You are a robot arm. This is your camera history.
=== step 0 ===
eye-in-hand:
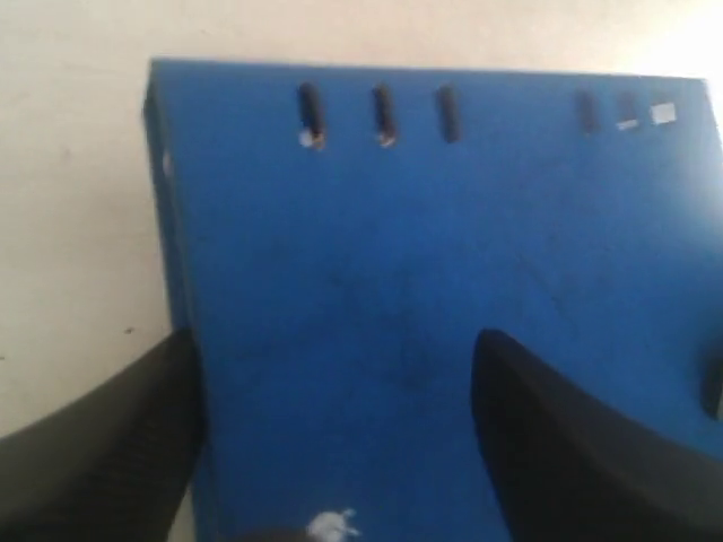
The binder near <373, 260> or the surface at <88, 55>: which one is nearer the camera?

Comparing the binder near <373, 260> with the surface at <88, 55>, the nearer to the camera is the binder near <373, 260>.

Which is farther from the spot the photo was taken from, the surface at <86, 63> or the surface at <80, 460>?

Given the surface at <86, 63> and the surface at <80, 460>, the farther one from the lens is the surface at <86, 63>.

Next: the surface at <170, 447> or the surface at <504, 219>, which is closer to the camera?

Measured from the camera, the closer of the surface at <170, 447> and the surface at <504, 219> is the surface at <170, 447>.

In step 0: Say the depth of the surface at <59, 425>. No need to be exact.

The surface at <59, 425> sits 84 mm from the camera.

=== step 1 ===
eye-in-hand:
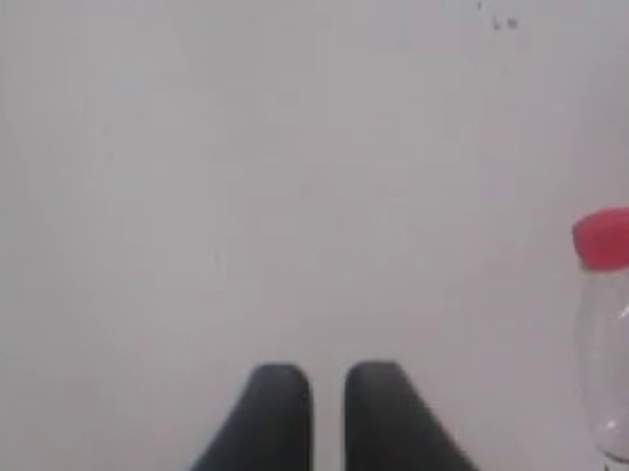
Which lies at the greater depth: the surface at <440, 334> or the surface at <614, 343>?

Between the surface at <614, 343> and the surface at <440, 334>, the one that lies farther from the camera is the surface at <440, 334>.

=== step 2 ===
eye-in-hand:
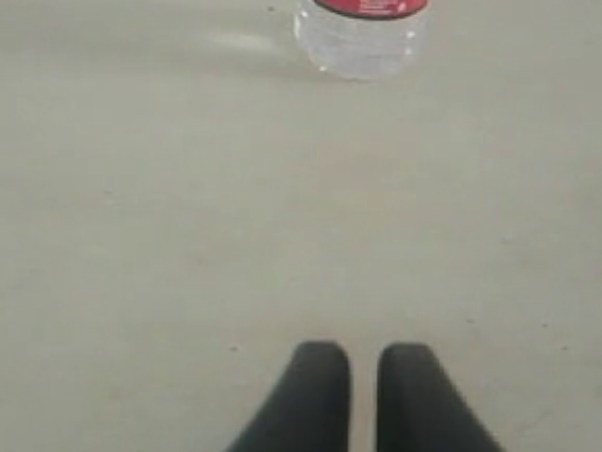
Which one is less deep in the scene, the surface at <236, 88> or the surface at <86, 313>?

Of the surface at <236, 88> and the surface at <86, 313>, the lower depth value goes to the surface at <86, 313>.

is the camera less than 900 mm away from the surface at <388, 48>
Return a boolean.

True

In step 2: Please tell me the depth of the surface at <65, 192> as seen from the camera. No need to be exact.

Seen from the camera, the surface at <65, 192> lies at a depth of 416 mm.

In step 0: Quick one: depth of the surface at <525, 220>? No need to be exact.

The surface at <525, 220> appears at a camera distance of 163 mm.

